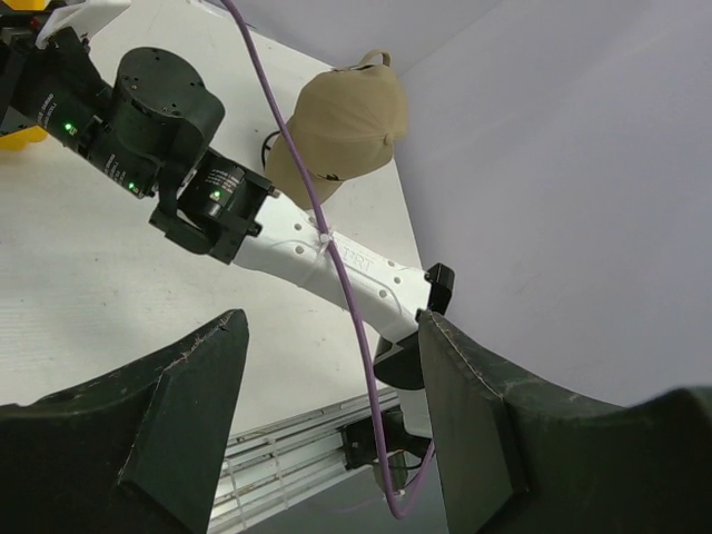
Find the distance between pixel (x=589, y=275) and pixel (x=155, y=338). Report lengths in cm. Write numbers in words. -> Seventy-three centimetres.
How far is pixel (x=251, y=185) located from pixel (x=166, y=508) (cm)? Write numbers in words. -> Thirty-two centimetres.
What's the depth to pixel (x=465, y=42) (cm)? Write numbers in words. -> Ninety-seven centimetres.
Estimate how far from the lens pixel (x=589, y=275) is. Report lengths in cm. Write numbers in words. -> Seventy-nine centimetres.
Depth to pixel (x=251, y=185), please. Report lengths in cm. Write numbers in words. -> Thirty-eight centimetres.
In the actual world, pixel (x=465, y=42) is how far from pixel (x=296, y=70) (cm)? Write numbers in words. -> Thirty-nine centimetres.
